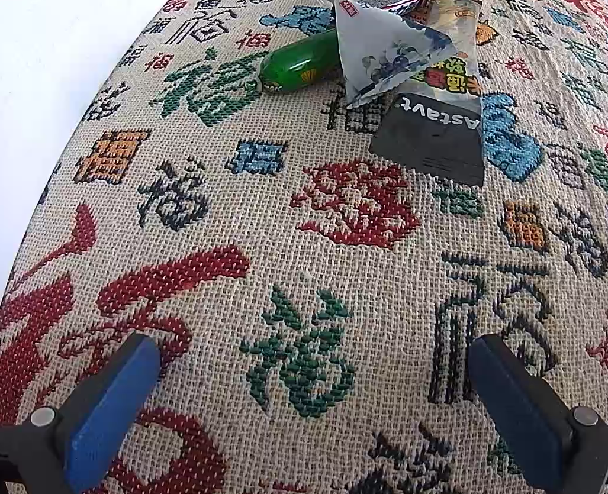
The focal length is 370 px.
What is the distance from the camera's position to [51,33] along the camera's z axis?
12.6 centimetres

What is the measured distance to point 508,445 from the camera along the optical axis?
0.074 m

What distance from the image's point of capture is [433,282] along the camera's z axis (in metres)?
0.122

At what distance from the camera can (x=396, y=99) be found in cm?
14.3

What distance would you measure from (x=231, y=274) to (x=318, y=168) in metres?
0.057

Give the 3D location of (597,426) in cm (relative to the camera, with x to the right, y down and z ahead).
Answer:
(6.4, 4.1, 5.3)

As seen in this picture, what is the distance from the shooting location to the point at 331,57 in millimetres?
164

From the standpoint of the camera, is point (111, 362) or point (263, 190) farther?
point (263, 190)

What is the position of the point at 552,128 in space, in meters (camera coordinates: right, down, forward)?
(0.139, -0.065, 0.162)

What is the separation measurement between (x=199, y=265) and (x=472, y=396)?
10.4 centimetres

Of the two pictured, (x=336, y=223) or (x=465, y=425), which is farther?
(x=336, y=223)

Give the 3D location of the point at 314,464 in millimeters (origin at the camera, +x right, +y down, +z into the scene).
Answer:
(3, 65, 95)

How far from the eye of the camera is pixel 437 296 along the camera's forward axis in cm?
12.0

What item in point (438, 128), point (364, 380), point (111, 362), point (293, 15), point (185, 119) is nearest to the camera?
point (111, 362)

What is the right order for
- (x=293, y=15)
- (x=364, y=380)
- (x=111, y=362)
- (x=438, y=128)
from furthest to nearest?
(x=293, y=15) > (x=438, y=128) > (x=364, y=380) > (x=111, y=362)

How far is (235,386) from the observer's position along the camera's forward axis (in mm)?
107

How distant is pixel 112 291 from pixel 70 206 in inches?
2.11

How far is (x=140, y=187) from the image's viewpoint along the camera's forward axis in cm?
14.7

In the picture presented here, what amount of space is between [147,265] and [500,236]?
0.448ft

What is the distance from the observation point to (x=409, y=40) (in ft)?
0.448

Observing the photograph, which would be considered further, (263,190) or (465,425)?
(263,190)

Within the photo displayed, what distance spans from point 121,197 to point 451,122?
0.471ft

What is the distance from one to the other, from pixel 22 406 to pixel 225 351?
89 millimetres
